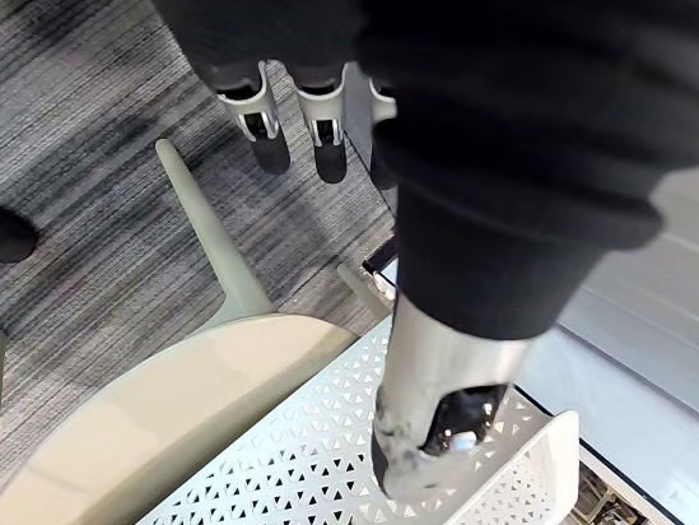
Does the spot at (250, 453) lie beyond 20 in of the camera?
no
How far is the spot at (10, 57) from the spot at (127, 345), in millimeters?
Best guess: 435 mm.
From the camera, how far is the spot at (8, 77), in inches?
Roughly 18.4 in from the viewpoint.
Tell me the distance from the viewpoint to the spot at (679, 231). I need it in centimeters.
It's roughly 22.2 cm from the lens.
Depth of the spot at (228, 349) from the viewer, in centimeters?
24.6 cm or so.
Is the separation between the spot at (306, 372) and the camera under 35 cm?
yes
